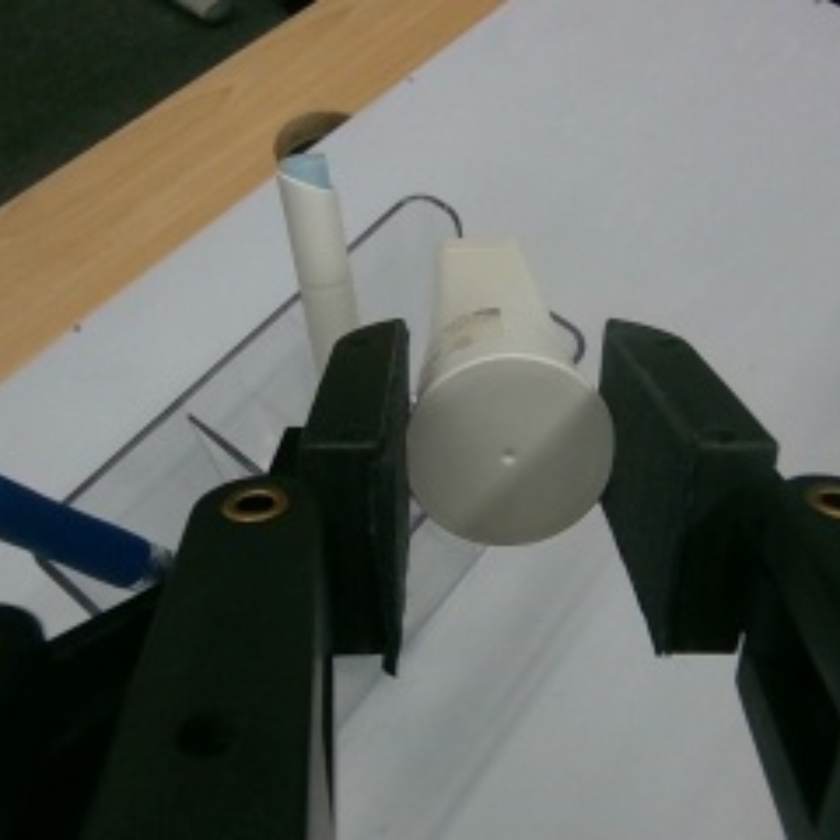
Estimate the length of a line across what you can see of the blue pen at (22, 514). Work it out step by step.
Physical size ≈ 1.0 cm
Opposite edges: (10, 542), (33, 491)
Size in pixels = √((33 − 10)² + (542 − 491)²) = 56 px
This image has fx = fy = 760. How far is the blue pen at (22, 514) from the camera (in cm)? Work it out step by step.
Depth = focal length × physical size / size in pixels = 760 × 1.0 / 56 = 13.6 cm
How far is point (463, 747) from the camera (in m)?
0.23
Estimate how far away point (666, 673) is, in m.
0.24
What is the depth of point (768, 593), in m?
0.08
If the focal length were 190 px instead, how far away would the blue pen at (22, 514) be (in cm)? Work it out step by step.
Depth = focal length × physical size / size in pixels = 190 × 1.0 / 56 = 3.4 cm
